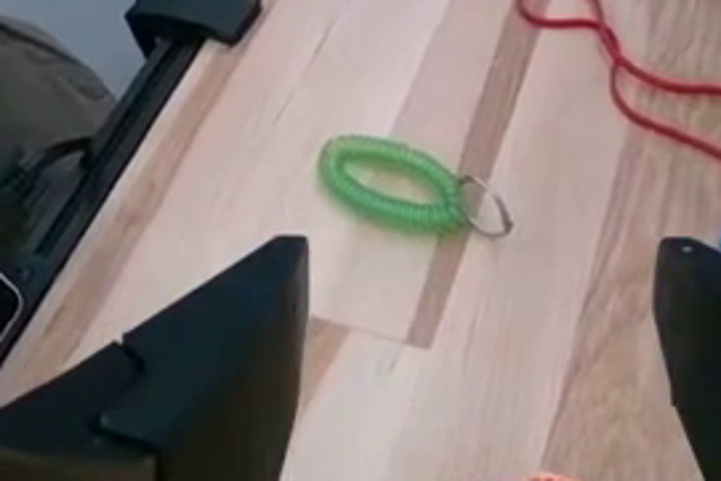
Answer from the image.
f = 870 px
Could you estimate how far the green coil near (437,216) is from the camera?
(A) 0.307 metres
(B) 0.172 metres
A

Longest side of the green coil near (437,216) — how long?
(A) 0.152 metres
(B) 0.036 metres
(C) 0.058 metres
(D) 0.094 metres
C

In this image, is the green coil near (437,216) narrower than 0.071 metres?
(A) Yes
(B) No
A

